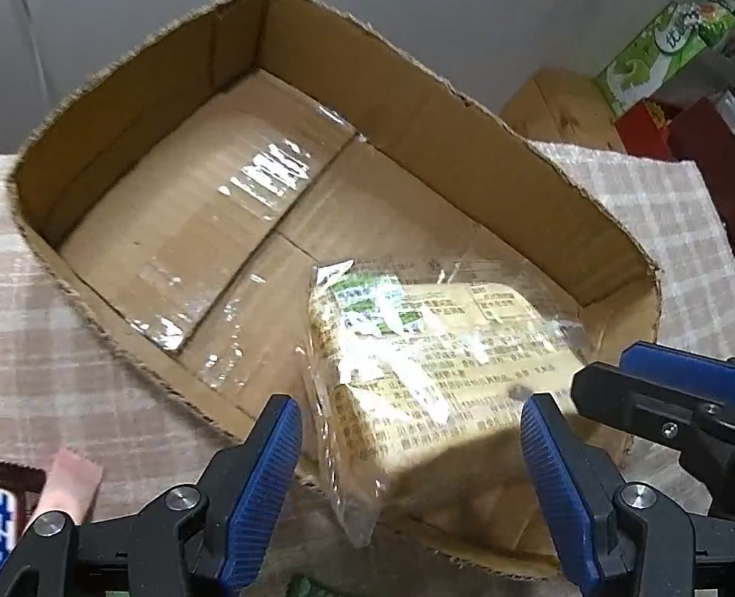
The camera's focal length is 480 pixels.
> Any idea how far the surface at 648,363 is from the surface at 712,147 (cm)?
68.4 cm
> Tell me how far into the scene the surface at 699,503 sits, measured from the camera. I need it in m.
Somewhere near 0.245 m.
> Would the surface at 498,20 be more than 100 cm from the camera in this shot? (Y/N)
N
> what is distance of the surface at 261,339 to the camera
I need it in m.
Looks like 0.204 m.
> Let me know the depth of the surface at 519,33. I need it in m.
0.660 m or so.
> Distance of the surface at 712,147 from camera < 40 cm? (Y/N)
N
